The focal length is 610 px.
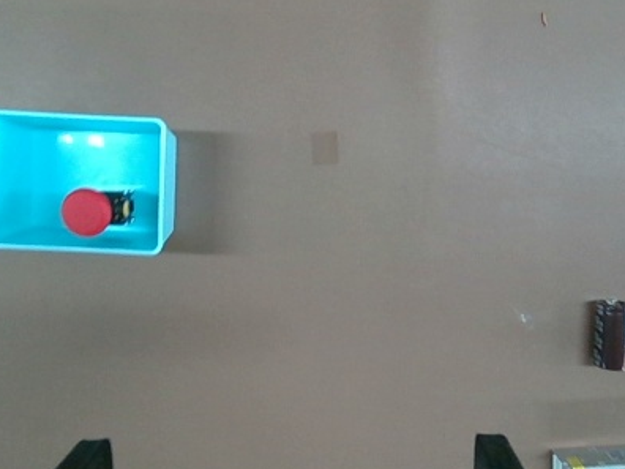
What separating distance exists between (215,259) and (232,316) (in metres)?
0.055

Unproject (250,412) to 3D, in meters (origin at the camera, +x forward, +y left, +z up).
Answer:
(0.582, 0.058, -0.168)

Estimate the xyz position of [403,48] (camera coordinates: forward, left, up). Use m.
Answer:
(0.546, -0.082, 0.168)

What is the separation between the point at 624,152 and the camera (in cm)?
55.6

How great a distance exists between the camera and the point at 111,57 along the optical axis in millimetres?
546

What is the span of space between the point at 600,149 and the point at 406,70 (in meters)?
0.196

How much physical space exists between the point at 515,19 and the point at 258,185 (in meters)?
0.278

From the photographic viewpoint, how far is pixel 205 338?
1.883 feet

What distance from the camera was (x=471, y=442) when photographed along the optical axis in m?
0.586

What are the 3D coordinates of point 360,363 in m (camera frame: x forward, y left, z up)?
(0.577, -0.046, -0.121)

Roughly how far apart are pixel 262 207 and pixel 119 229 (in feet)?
0.435

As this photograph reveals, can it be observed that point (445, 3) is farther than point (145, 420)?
No

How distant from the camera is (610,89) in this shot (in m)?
0.550

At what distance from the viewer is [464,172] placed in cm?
55.8

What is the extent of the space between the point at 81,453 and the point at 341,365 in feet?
1.471

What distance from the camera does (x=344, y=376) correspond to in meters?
0.579

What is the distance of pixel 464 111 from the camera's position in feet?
1.811

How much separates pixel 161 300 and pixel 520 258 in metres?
0.335

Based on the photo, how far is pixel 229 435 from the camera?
584 mm
